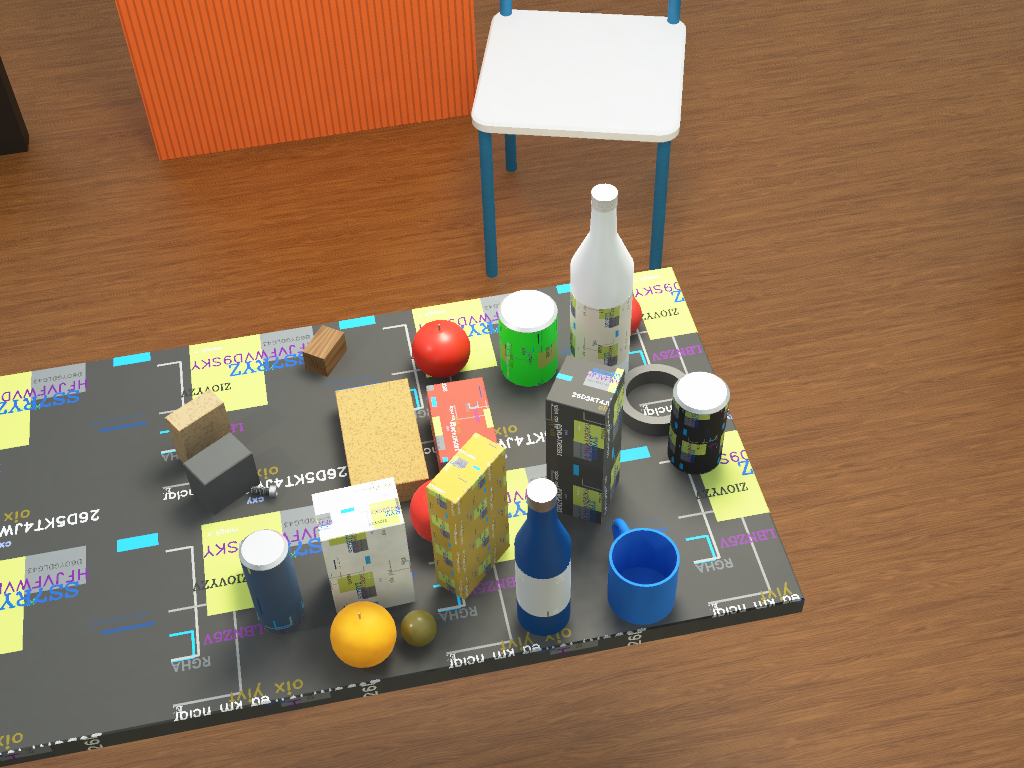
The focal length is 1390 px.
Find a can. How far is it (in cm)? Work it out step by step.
Position in the image: (698, 422)
Edges: (670, 420), (725, 426)
Apparent size = sqrt((725 - 670)^2 + (426 - 420)^2) = 55 px
Physical size: about 6.4 cm
Distance = focal length * physical size / apparent size = 1390 * 6.4 / 55 = 161.7 cm
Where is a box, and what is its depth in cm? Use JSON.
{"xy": [469, 515], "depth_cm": 148.8}
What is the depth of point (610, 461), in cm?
159.9
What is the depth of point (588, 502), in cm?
162.3
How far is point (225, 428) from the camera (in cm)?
171.3
